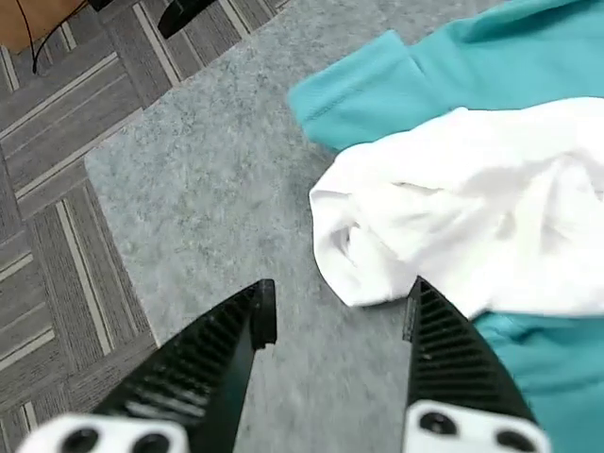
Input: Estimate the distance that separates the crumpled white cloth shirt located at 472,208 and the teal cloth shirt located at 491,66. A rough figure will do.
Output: About 3 in.
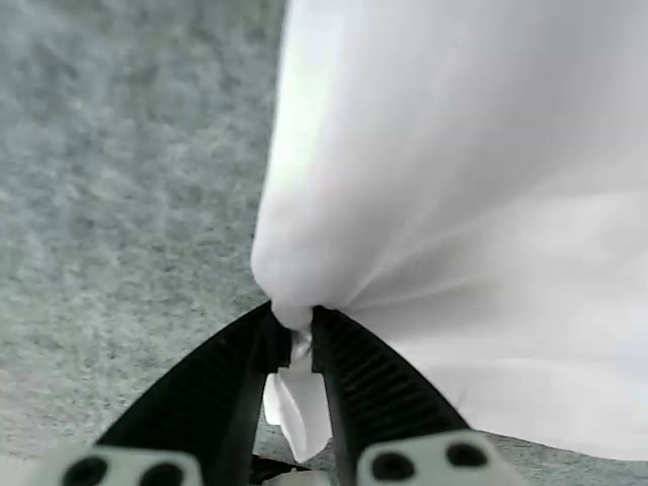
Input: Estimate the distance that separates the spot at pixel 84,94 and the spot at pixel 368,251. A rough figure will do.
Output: About 2 in.
